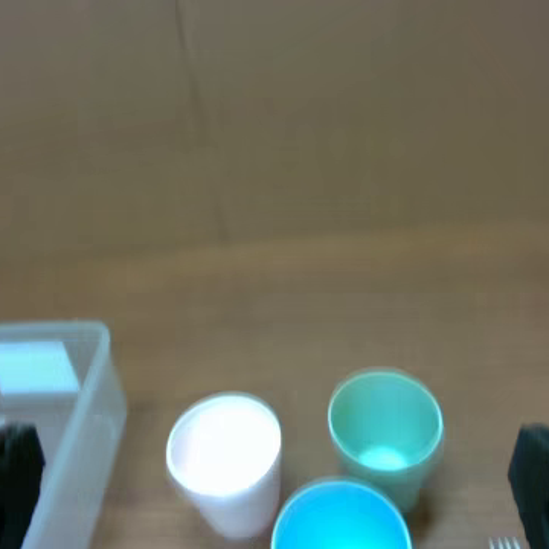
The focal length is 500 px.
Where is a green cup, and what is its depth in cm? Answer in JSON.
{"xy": [383, 410], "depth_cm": 37.8}
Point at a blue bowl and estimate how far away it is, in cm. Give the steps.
Position in the image: (339, 516)
Endpoints: (279, 514), (400, 514)
Size in pixels = 400 - 279 = 121 px
Actual size ≈ 7.0 cm
Distance from the camera = focal length * actual size / size in pixels = 500 * 7.0 / 121 = 28.9 cm
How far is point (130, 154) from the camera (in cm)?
61.2
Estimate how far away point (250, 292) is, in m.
0.60
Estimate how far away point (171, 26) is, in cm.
52.3
